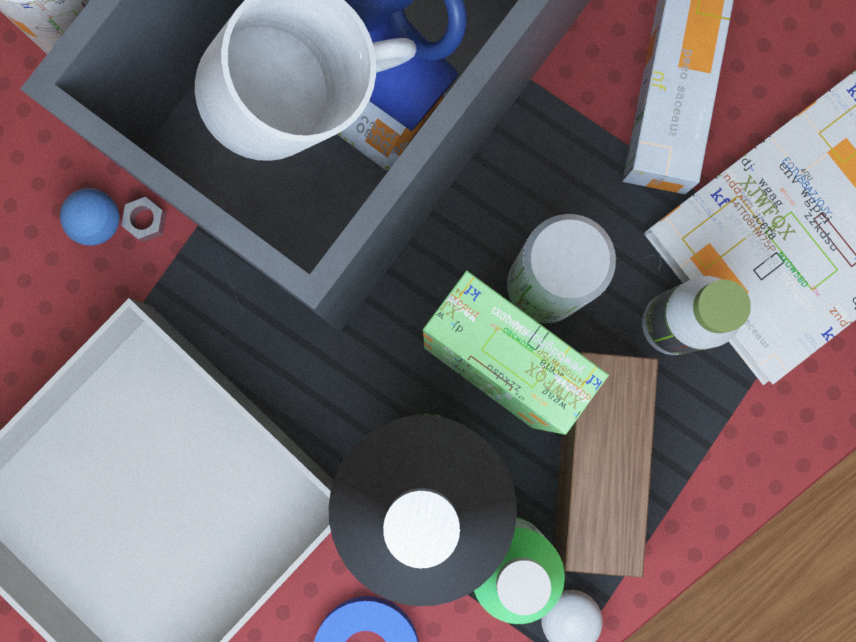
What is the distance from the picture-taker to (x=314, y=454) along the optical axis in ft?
2.415

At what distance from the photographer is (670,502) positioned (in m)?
0.734

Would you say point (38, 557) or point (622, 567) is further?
point (38, 557)

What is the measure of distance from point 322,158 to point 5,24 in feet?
0.803

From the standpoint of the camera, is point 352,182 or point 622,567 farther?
point 352,182

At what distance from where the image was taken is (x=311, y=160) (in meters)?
0.749

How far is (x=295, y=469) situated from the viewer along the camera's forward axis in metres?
0.732

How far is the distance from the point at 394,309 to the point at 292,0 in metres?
0.245

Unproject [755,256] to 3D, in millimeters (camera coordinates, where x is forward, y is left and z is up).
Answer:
(725, -220, 43)

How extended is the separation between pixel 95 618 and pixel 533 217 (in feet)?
1.321

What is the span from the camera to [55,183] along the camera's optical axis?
753 millimetres

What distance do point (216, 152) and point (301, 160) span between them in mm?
59

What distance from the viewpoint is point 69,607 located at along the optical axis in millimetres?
725

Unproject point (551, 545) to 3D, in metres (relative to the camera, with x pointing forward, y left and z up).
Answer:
(0.642, -0.073, -0.134)

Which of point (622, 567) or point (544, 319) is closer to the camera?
point (622, 567)

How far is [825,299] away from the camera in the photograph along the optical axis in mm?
723

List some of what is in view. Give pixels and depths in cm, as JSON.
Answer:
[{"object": "box", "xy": [511, 357], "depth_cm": 55.8}, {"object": "ball", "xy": [573, 618], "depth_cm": 68.9}]

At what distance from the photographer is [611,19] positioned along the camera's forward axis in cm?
76.2
